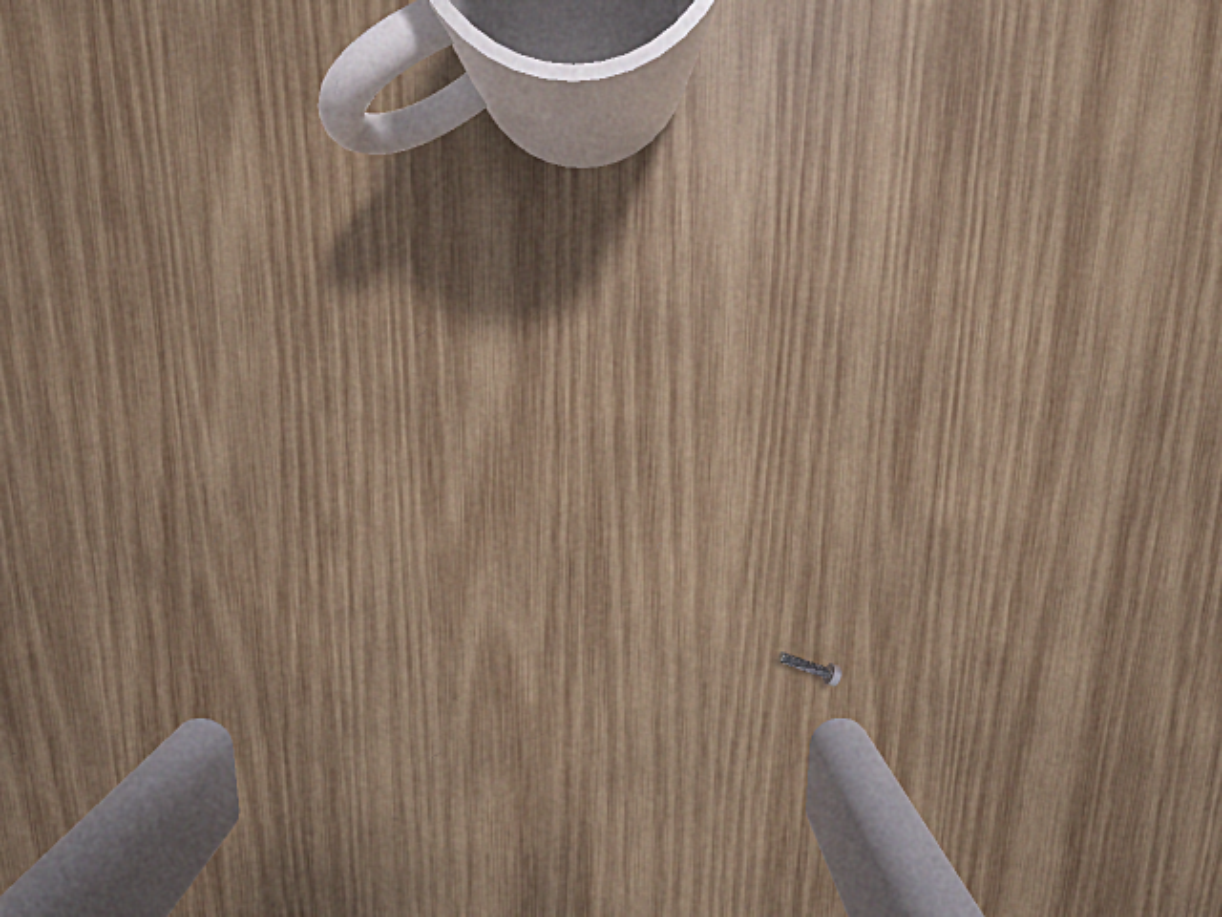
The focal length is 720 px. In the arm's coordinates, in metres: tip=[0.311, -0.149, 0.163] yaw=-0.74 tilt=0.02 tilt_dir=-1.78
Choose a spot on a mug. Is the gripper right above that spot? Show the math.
Mug: at (524, 88)
Spot straight below the gripper: (570, 485)
Offset right in the picture ≈ -0.007 m
Offset up in the picture ≈ 0.104 m
Picture right, in the arm's axes = (cos(yaw), sin(yaw)) = (cos(-0.74), sin(-0.74)) = (0.738, -0.674)
Picture up, in the arm's axes = (-sin(yaw), cos(yaw)) = (0.674, 0.738)
Move = offset right * picture right + offset up * picture up = -0.007 * (0.738, -0.674) + 0.104 * (0.674, 0.738) = (0.065, 0.081) m
Goal = tip + move = (0.311, -0.149) + (0.065, 0.081) = (0.376, -0.068) m
Length of the move = sqrt(0.065^2 + 0.081^2) = 0.104 m
Lined up (within 0.02 m)? 0.104 >= 0.02, so no
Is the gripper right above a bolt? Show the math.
Bolt: at (806, 665)
Spot straight below the gripper: (570, 485)
Offset right in the picture ≈ 0.083 m
Offset up in the picture ≈ -0.064 m
Picture right, in the arm's axes = (cos(yaw), sin(yaw)) = (cos(-0.74), sin(-0.74)) = (0.738, -0.674)
Picture up, in the arm's axes = (-sin(yaw), cos(yaw)) = (0.674, 0.738)
Move = offset right * picture right + offset up * picture up = 0.083 * (0.738, -0.674) + (-0.064) * (0.674, 0.738) = (0.018, -0.103) m
Goal = tip + move = (0.311, -0.149) + (0.018, -0.103) = (0.329, -0.252) m
Length of the move = sqrt(0.018^2 + (-0.103)^2) = 0.105 m
Lined up (within 0.02 m)? 0.105 >= 0.02, so no
